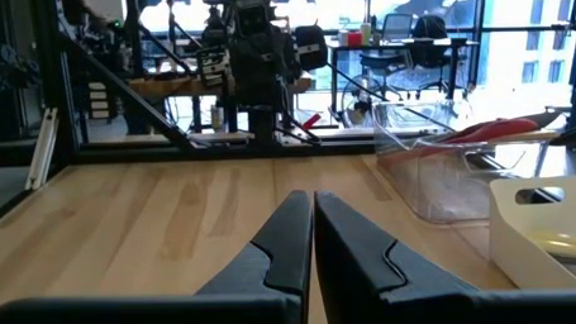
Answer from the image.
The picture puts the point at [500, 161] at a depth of 57 cm.
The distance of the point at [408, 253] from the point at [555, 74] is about 514 cm.
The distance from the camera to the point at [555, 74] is 430 cm.
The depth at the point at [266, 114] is 76 cm.
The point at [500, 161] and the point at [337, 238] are 56 cm apart.
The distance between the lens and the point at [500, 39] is 416 cm.
